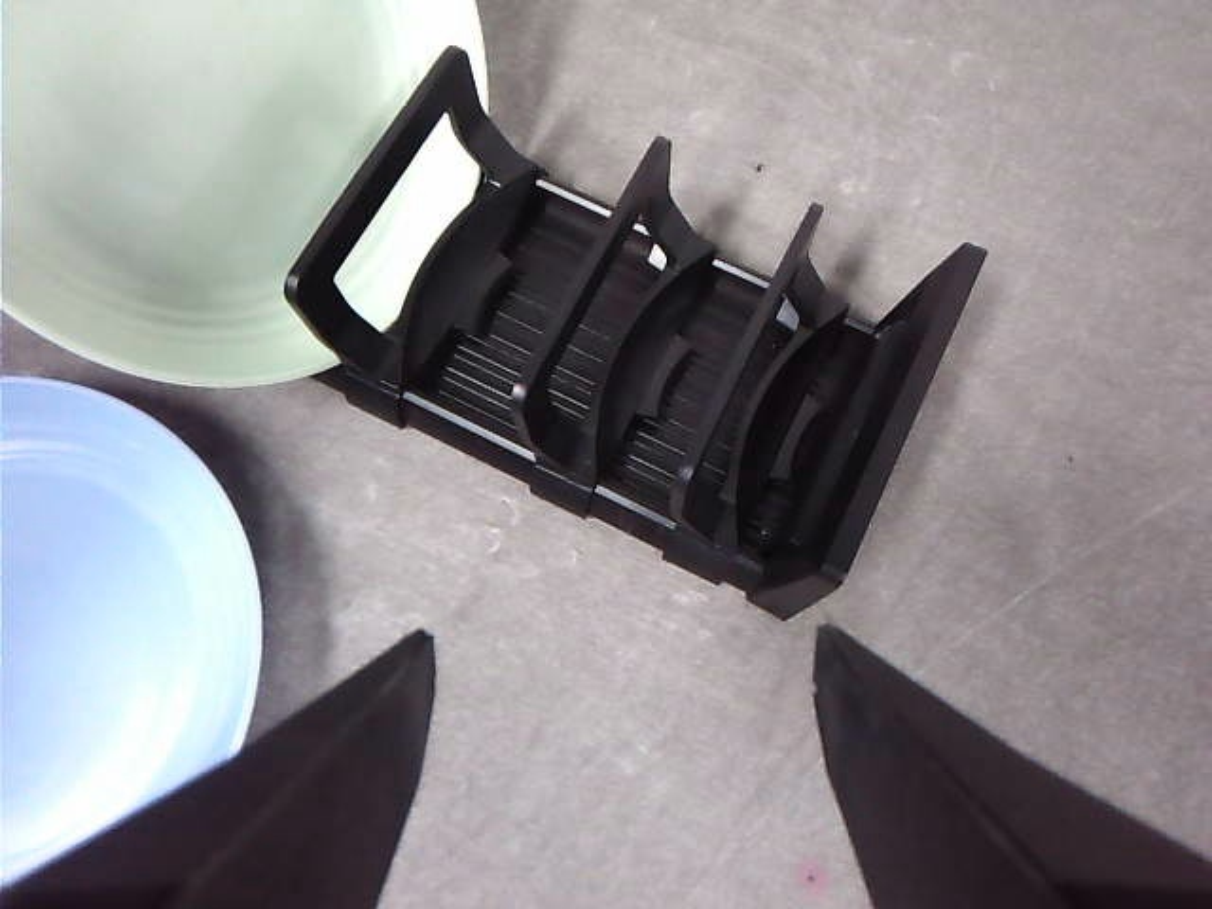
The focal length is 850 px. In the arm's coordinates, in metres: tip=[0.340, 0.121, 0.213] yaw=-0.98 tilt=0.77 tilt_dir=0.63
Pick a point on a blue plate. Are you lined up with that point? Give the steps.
Blue plate: at (127, 582)
Going straight down, the gripper lands at: (632, 745)
Error right in the image ≈ -0.177 m
Error up in the image ≈ 0.051 m
Image right, in the arm's axes = (cos(yaw), sin(yaw)) = (cos(-0.98), sin(-0.98)) = (0.557, -0.830)
Image up, in the arm's axes = (-sin(yaw), cos(yaw)) = (0.830, 0.557)
Move = error right × image right + error up × image up = -0.177 × (0.557, -0.830) + 0.051 × (0.830, 0.557) = (-0.056, 0.175) m
Target = tip + move = (0.340, 0.121) + (-0.056, 0.175) = (0.284, 0.296) m
Distance to move = √((-0.056)² + 0.175²) = 0.184 m
Lined up (within 0.02 m)? 0.184 ≥ 0.02, so no
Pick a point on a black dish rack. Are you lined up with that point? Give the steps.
Black dish rack: at (663, 360)
Going straight down, the gripper lands at: (632, 745)
Error right in the image ≈ 0.011 m
Error up in the image ≈ 0.136 m
Image right, in the arm's axes = (cos(yaw), sin(yaw)) = (cos(-0.98), sin(-0.98)) = (0.557, -0.830)
Image up, in the arm's axes = (-sin(yaw), cos(yaw)) = (0.830, 0.557)
Move = error right × image right + error up × image up = 0.011 × (0.557, -0.830) + 0.136 × (0.830, 0.557) = (0.119, 0.067) m
Target = tip + move = (0.340, 0.121) + (0.119, 0.067) = (0.459, 0.188) m
Distance to move = √(0.119² + 0.067²) = 0.137 m
Lined up (within 0.02 m)? 0.137 ≥ 0.02, so no
